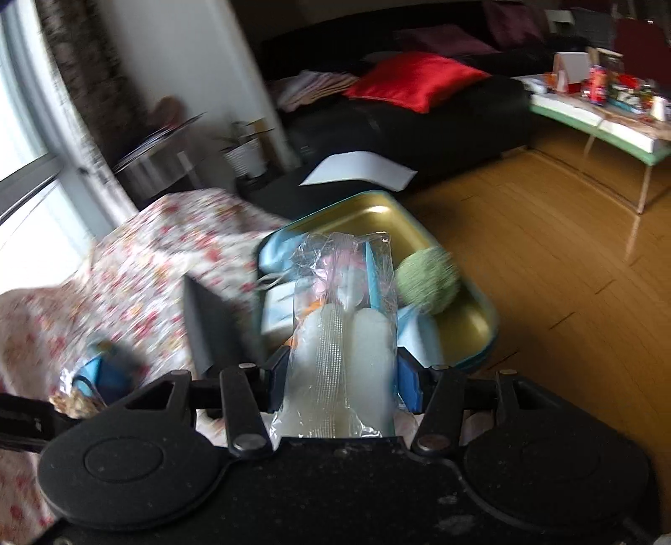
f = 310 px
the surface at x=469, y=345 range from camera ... 25 cm
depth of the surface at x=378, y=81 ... 97 cm
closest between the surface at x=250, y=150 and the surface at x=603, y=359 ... the surface at x=603, y=359
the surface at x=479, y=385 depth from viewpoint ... 9 cm
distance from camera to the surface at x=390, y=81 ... 94 cm
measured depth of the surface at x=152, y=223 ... 59 cm
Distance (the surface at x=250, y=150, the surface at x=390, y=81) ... 56 cm
